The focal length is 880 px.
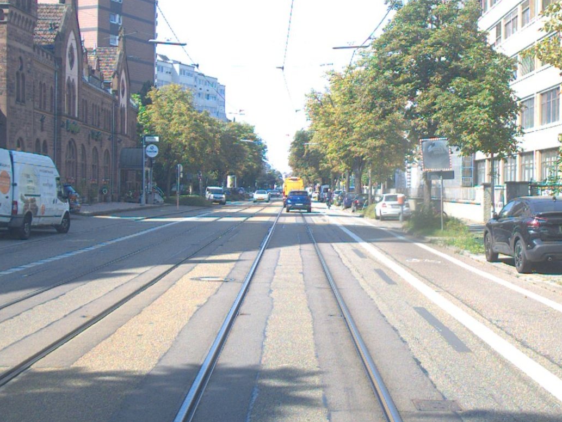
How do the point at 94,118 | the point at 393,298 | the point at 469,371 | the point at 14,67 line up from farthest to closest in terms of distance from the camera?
1. the point at 94,118
2. the point at 14,67
3. the point at 393,298
4. the point at 469,371

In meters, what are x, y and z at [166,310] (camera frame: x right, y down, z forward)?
(-1.49, 1.23, 11.57)

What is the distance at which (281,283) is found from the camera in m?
14.9

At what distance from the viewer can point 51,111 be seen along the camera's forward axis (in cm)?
5316

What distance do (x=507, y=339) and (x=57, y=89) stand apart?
4772cm

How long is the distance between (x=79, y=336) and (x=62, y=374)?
1.96 metres

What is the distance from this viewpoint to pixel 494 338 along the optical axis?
9.54 meters

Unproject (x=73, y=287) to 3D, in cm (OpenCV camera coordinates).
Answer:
(-331, 116, 1423)

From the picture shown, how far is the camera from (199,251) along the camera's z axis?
22.6 m

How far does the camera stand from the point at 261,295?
13218 mm

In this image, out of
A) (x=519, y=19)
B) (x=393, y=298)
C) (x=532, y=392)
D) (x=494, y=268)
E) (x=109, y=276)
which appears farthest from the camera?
(x=519, y=19)

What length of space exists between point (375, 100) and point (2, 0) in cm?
2077

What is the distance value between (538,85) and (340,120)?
15434 mm

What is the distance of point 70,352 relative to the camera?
27.8 ft

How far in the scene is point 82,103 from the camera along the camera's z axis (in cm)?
6107

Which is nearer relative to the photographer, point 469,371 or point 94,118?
point 469,371

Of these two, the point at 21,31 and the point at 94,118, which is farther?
the point at 94,118

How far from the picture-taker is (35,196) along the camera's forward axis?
27.9m

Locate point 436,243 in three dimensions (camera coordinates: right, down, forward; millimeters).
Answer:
(4917, 991, 27715)

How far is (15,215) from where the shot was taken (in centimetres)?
2645

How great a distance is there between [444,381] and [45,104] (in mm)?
47478

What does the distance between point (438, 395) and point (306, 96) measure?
66.7 meters

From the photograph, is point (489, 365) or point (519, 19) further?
point (519, 19)
